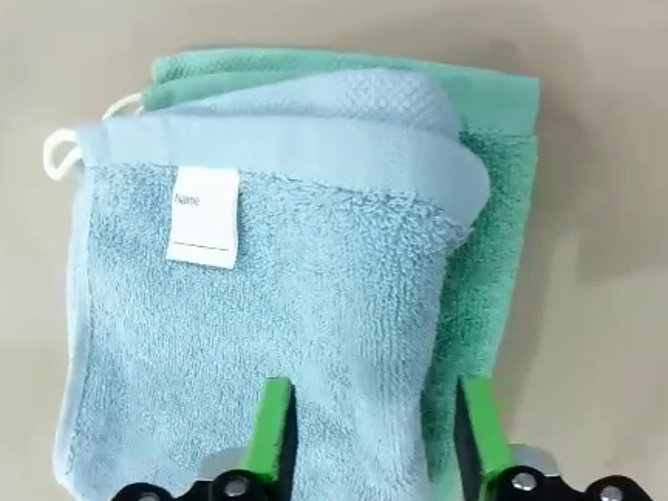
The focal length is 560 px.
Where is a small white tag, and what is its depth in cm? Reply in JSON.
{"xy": [203, 217], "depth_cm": 18.7}
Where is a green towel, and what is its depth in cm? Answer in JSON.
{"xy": [501, 214], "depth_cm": 18.2}
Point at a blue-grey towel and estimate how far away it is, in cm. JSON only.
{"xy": [260, 339], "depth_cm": 18.7}
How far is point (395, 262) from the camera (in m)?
0.16
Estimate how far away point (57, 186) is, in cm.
29.7
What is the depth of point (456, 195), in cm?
15.5
